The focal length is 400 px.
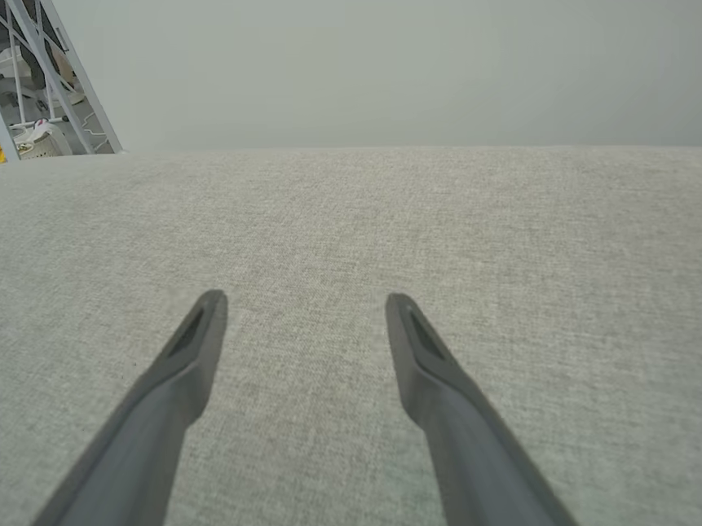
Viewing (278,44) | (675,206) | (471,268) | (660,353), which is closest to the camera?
(660,353)

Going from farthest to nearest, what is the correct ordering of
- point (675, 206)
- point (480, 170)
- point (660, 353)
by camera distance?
point (480, 170) → point (675, 206) → point (660, 353)

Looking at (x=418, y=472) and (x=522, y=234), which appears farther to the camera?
(x=522, y=234)

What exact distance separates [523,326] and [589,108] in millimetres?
353

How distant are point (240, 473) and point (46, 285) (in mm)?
148

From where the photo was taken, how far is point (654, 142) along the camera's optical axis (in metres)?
0.400

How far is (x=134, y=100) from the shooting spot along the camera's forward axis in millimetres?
562

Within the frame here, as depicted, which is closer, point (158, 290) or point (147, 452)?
point (147, 452)

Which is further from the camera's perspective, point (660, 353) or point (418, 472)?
point (660, 353)

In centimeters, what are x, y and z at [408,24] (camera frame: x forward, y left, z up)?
(39.6, -5.5, 23.0)

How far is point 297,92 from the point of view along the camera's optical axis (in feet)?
1.563

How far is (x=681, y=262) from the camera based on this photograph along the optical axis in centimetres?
15.6

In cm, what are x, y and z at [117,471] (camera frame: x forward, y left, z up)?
(5.6, 3.6, -3.2)

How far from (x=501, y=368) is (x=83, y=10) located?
0.664 meters

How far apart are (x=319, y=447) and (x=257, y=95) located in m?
0.483

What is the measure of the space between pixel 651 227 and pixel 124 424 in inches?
7.70

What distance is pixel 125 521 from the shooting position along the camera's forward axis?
0.053m

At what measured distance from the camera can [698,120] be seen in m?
0.378

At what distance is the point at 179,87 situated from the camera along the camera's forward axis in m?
0.522

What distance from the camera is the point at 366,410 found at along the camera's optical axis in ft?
0.370

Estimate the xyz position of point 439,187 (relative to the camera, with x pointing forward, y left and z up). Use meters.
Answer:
(0.210, -0.043, 0.038)

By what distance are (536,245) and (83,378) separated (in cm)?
17.7

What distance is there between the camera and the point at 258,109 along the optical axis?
50.8 cm
